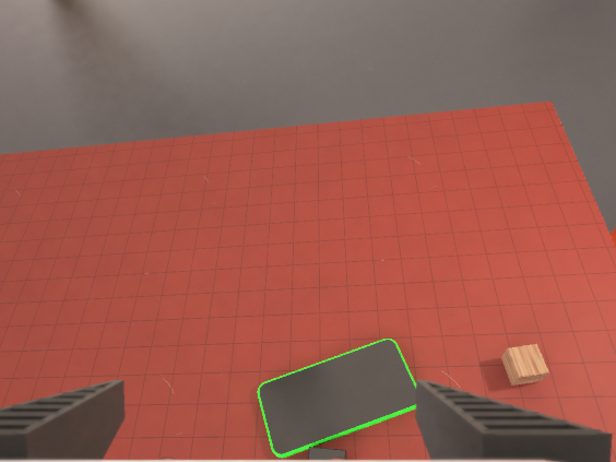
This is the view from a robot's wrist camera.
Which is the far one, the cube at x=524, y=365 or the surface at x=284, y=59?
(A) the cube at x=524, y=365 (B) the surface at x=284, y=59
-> (B) the surface at x=284, y=59
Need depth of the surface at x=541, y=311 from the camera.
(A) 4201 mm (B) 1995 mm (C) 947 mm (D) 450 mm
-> (D) 450 mm
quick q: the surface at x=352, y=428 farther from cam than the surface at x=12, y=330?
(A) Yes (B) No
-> (B) No
